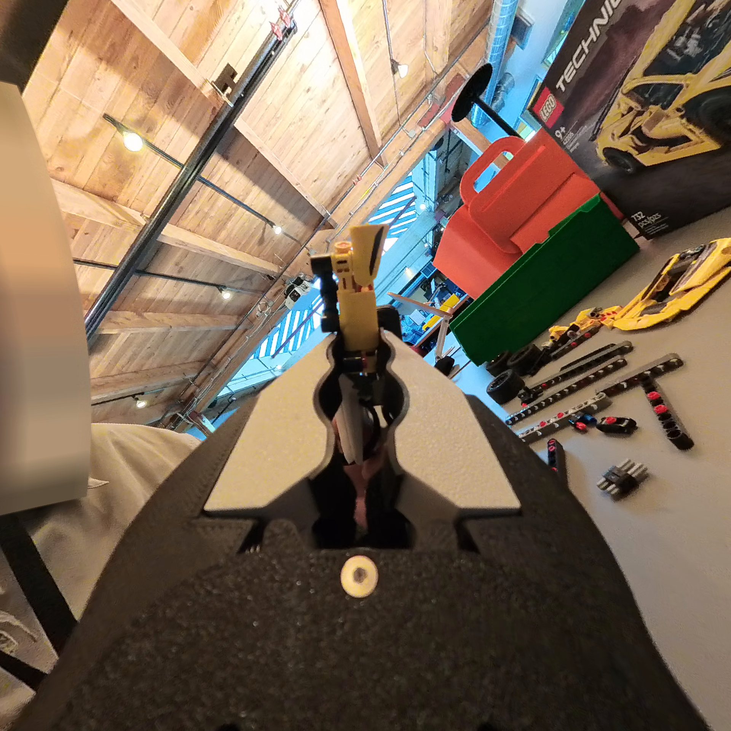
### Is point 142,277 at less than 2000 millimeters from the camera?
no

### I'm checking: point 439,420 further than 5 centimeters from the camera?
yes

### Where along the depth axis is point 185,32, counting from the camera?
Depth: 211.6 centimeters.

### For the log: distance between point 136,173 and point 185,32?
Roughly 107.0 centimeters.

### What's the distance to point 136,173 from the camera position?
258.0 centimeters from the camera.

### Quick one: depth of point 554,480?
That's 6.9 centimeters.

